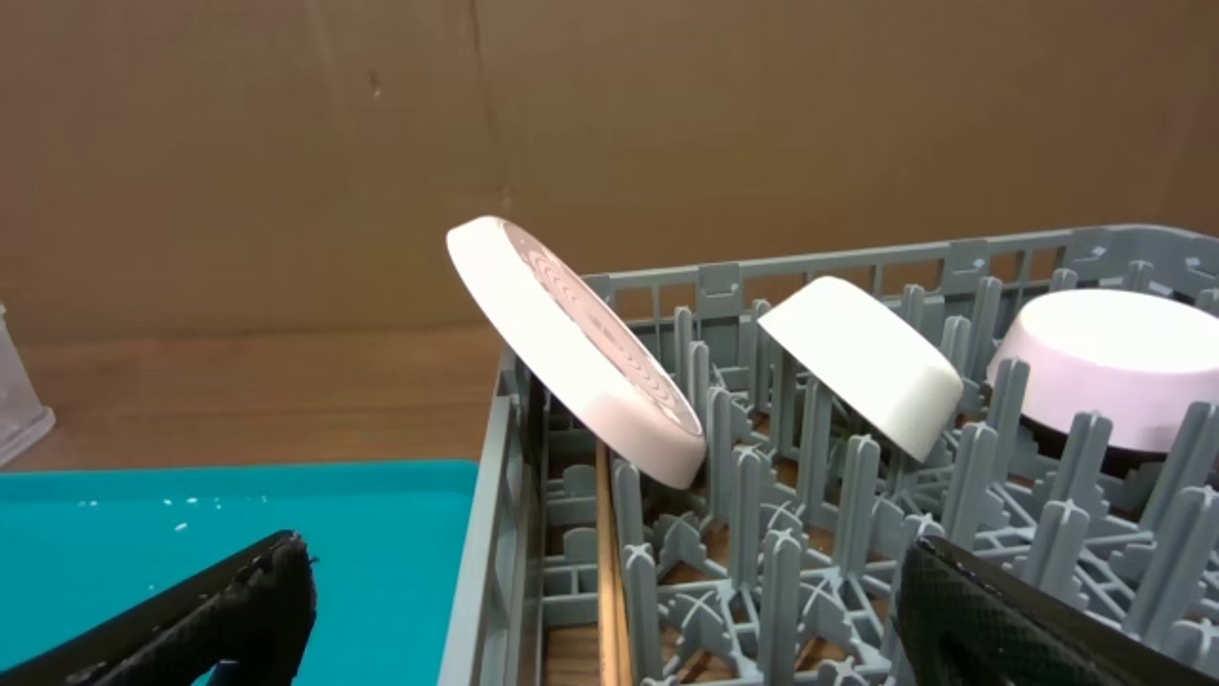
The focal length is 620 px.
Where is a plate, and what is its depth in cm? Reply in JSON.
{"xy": [572, 353], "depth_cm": 24.9}
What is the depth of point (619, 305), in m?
0.474
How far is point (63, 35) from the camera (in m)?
0.555
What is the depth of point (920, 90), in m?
0.531
